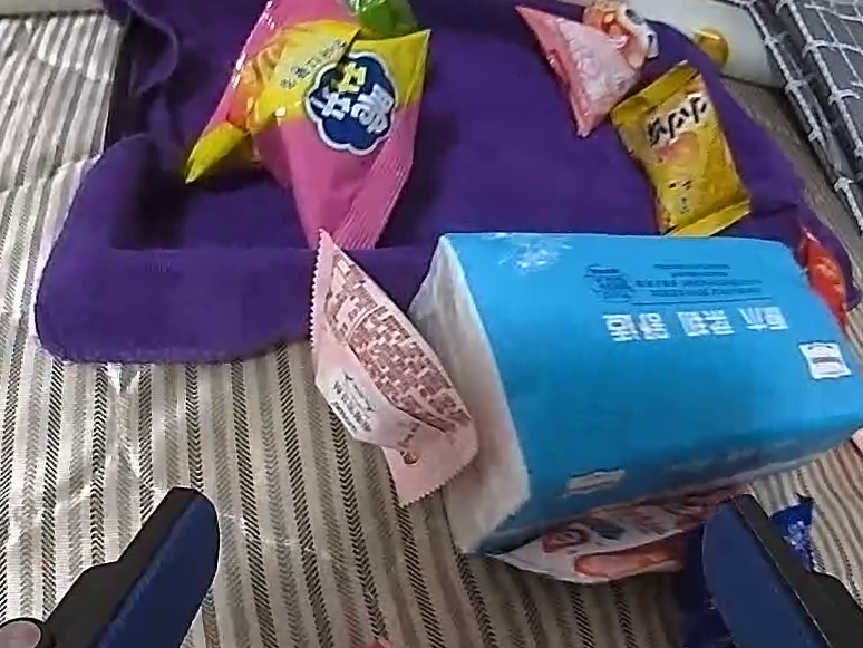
If you measured the pink packet at (381, 378) with a tape, what would you get along its longest side, in meters? A rough figure will do. Tell me briefly.
At full length, the pink packet at (381, 378) measures close to 0.07 m.
how far away is the blue tissue pack at (617, 367) from the camera in this shot
Report lengths in meters. A rough figure will do. Tell me briefly.
The depth of the blue tissue pack at (617, 367) is 0.19 m.
How far is the purple towel at (158, 267) away from the pink packet at (381, 378), in meters? A rough figure will do. Tell me briefly.
distance from the purple towel at (158, 267) to the pink packet at (381, 378) is roughly 0.08 m
